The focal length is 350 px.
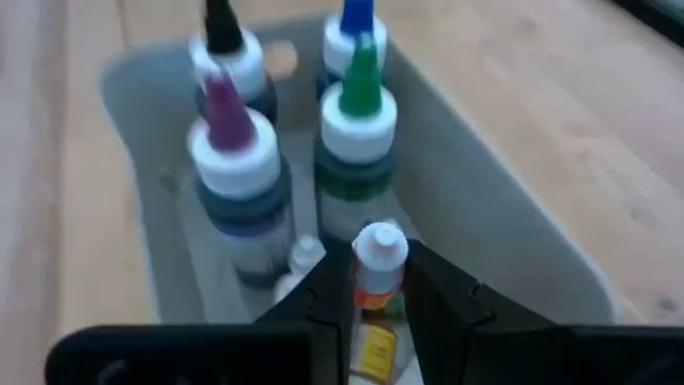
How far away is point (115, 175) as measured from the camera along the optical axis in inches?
8.54

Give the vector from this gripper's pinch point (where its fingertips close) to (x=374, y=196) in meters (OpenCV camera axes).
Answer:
(0.002, -0.018, 0.035)

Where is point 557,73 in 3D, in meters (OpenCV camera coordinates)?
(0.189, -0.107, 0.304)

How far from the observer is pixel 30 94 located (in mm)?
252

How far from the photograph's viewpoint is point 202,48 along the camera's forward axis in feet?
0.446

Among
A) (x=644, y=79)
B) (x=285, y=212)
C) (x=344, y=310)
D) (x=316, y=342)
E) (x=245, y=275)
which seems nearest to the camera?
(x=316, y=342)

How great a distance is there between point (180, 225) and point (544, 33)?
370 mm

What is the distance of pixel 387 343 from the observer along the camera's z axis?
0.152m

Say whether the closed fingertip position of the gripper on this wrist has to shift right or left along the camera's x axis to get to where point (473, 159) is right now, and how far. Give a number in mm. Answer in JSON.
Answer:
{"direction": "right", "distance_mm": 45}

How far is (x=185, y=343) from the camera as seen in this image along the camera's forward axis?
35mm

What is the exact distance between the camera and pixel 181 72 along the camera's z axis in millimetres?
174

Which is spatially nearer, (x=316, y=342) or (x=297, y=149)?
(x=316, y=342)

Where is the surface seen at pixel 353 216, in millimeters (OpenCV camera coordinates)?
(4, 10, 153)

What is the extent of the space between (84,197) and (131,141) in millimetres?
77

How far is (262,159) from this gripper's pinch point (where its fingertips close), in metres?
0.047

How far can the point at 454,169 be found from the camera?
6.39 inches

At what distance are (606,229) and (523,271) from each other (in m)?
0.122

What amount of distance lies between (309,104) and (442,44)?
16.8 cm

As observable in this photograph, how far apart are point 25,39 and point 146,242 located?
0.936 feet

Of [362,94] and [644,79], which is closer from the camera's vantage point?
[362,94]

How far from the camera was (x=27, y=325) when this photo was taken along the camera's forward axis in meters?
0.166

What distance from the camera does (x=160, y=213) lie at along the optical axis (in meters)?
0.167

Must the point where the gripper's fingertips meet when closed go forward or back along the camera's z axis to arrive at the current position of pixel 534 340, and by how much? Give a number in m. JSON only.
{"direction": "back", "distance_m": 0.067}

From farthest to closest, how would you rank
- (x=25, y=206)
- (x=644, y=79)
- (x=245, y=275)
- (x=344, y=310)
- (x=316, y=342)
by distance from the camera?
1. (x=644, y=79)
2. (x=25, y=206)
3. (x=245, y=275)
4. (x=344, y=310)
5. (x=316, y=342)

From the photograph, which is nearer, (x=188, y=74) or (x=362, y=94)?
(x=362, y=94)

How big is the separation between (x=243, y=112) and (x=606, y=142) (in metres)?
0.277

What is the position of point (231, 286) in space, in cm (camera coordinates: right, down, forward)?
(-6.0, 4.8, 18.2)
